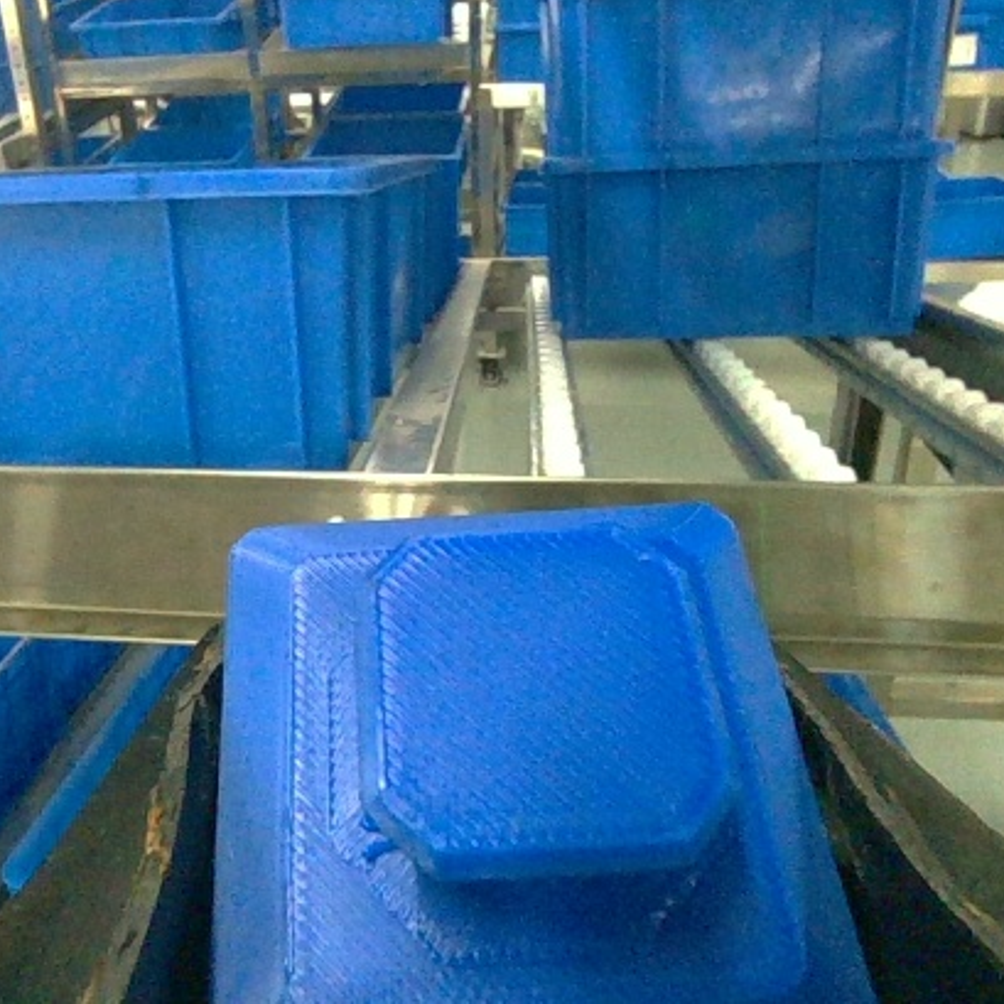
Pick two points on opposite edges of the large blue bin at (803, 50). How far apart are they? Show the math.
Actual span ≈ 32.1 cm
Opposite edges: (549, 71), (943, 39)
Span in pixels = √((943 − 549)² + (71 − 39)²) = 395 px
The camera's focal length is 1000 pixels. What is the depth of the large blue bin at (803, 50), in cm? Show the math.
Depth = focal length × actual span ÷ span in pixels = 1000 × 32.1 ÷ 395 = 81.3 cm
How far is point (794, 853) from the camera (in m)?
0.077
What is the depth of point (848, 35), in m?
0.825
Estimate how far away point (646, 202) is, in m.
0.890
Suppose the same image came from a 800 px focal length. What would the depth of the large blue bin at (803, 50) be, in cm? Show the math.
Depth = focal length × actual span ÷ span in pixels = 800 × 32.1 ÷ 395 = 65.0 cm
